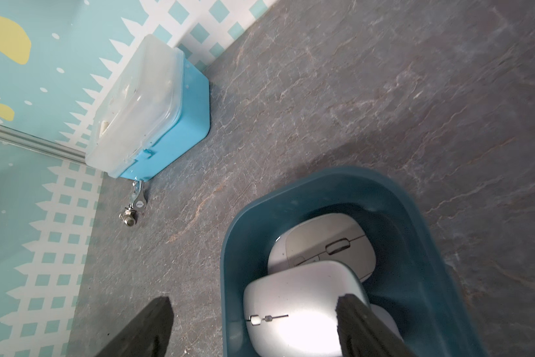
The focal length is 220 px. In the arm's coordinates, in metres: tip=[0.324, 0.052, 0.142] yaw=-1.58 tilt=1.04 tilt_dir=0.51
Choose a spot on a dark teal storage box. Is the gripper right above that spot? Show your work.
Dark teal storage box: at (409, 286)
Spot straight below the gripper: (326, 304)
Gap right in the picture: about 0.044 m
Gap up in the picture: about 0.011 m
Picture right, in the arm's axes = (cos(yaw), sin(yaw)) = (cos(-1.58), sin(-1.58)) = (-0.009, -1.000)
Picture up, in the arm's axes = (-sin(yaw), cos(yaw)) = (1.000, -0.009)
Move = gap right * picture right + gap up * picture up = 0.044 * (-0.009, -1.000) + 0.011 * (1.000, -0.009) = (0.011, -0.044) m
Goal = tip + move = (0.324, 0.052) + (0.011, -0.044) = (0.335, 0.008) m
Length of the move = sqrt(0.011^2 + (-0.044)^2) = 0.045 m
Lined up (within 0.02 m)? 0.045 >= 0.02, so no
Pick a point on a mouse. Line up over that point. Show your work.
Mouse: at (329, 237)
Spot straight below the gripper: (326, 304)
Gap right in the picture: about -0.002 m
Gap up in the picture: about 0.047 m
Picture right, in the arm's axes = (cos(yaw), sin(yaw)) = (cos(-1.58), sin(-1.58)) = (-0.009, -1.000)
Picture up, in the arm's axes = (-sin(yaw), cos(yaw)) = (1.000, -0.009)
Move = gap right * picture right + gap up * picture up = -0.002 * (-0.009, -1.000) + 0.047 * (1.000, -0.009) = (0.047, 0.002) m
Goal = tip + move = (0.324, 0.052) + (0.047, 0.002) = (0.371, 0.054) m
Length of the move = sqrt(0.047^2 + 0.002^2) = 0.047 m
Lined up to begin with (within 0.02 m)? 0.047 >= 0.02, so no
